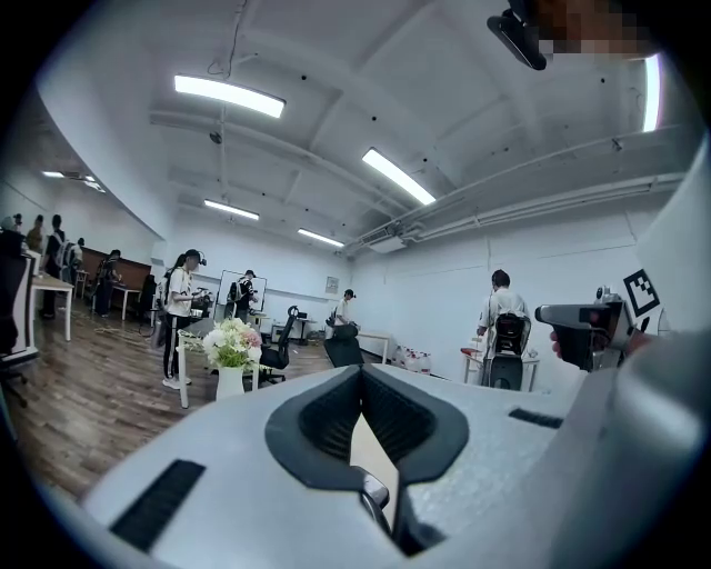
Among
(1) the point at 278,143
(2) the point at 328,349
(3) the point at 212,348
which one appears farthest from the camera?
(1) the point at 278,143

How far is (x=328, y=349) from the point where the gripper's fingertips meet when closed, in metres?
1.446

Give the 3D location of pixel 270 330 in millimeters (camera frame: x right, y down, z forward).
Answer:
(-2460, 1383, 4385)

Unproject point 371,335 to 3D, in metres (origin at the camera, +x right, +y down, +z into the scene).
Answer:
(0.294, 1.054, 3.246)

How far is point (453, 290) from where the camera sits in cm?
301.6

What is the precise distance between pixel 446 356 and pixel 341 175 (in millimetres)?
3891

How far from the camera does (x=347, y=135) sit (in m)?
2.095

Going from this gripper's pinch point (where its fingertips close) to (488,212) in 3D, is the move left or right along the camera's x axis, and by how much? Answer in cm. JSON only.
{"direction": "right", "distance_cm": 207.8}

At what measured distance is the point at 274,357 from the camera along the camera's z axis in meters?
1.910

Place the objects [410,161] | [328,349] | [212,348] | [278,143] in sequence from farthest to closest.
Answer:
[410,161]
[278,143]
[328,349]
[212,348]

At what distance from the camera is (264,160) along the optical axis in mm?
2471

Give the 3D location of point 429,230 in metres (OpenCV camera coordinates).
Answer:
(1.434, -1.023, 3.094)

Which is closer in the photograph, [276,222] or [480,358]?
[480,358]

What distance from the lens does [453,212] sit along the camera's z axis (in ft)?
10.145

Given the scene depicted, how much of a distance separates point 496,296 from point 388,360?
10.199ft

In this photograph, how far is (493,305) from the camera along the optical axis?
147.7cm

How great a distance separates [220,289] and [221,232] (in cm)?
157.0

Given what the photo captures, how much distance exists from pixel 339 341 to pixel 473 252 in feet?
9.611

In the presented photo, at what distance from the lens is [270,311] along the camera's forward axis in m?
4.493

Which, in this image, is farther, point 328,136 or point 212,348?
point 328,136

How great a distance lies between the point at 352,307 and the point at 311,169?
427.3 centimetres

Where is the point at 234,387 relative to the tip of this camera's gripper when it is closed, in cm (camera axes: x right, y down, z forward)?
(-34.4, 23.7, 24.9)

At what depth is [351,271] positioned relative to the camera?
6.160 m

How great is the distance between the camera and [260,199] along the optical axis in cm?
348.5

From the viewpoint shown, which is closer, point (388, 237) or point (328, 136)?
point (328, 136)

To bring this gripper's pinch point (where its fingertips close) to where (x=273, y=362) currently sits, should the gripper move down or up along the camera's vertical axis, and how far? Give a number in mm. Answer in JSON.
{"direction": "down", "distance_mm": 949}

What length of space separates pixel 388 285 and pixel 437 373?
2515mm
